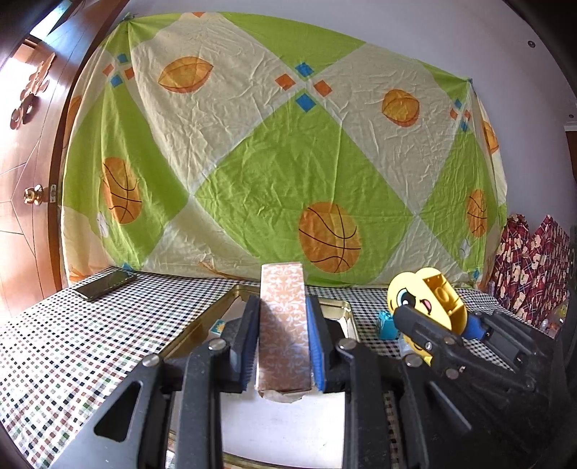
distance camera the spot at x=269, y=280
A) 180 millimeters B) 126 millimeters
B
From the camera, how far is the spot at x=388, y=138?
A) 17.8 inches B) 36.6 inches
A
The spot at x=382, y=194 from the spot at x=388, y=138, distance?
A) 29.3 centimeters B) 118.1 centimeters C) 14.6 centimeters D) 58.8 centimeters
C
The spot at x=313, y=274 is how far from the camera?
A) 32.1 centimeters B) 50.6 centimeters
B
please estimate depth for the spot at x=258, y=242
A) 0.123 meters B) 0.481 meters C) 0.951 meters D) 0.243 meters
B
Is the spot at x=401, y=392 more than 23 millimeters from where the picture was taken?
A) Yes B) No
A
